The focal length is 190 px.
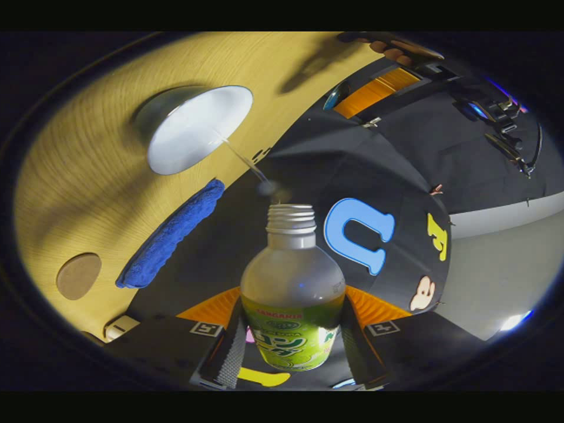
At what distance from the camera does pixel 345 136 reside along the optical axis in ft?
1.98

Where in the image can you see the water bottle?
[292,294]

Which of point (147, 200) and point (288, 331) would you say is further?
point (147, 200)

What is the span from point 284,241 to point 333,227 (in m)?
0.51

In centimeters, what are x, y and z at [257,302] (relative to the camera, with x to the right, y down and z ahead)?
(-1.4, 5.5, 8.8)

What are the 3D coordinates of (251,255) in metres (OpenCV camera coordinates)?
(-0.087, 0.138, 0.505)

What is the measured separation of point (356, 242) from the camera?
57.3 centimetres

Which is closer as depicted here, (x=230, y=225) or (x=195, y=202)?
(x=195, y=202)

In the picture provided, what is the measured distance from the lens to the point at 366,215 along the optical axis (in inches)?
23.69

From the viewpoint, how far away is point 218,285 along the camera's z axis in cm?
44.4

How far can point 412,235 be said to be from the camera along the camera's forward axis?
61.8 cm

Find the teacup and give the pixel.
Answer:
(198,126)

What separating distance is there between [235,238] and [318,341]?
0.46 meters

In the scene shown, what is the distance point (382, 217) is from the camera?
60.7cm

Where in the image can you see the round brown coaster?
(78, 275)

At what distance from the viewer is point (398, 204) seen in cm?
62.8

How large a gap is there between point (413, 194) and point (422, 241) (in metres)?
0.23

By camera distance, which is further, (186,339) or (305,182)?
(305,182)

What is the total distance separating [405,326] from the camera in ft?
0.19

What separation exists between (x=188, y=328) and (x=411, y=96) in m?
0.95
